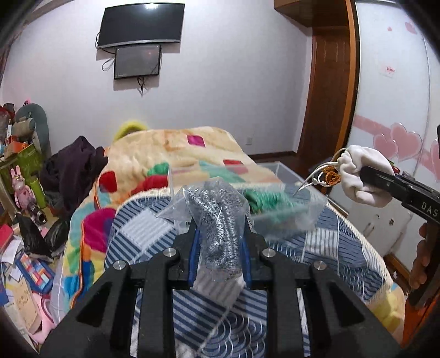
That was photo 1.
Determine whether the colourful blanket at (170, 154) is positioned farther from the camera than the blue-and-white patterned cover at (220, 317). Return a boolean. True
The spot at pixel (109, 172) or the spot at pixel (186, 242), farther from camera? The spot at pixel (109, 172)
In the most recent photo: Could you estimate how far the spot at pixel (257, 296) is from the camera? 17.7cm
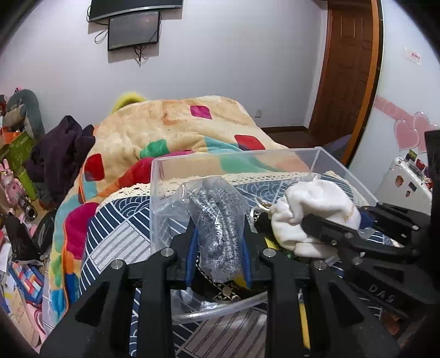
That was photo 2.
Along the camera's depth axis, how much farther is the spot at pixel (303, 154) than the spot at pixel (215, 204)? 12.8cm
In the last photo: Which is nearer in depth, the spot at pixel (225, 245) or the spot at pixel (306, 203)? The spot at pixel (225, 245)
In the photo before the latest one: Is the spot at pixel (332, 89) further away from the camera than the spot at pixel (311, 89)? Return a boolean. False
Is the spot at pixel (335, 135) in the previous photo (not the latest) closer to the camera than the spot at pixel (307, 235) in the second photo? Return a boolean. False
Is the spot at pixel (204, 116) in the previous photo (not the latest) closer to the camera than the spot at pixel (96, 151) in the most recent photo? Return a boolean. False
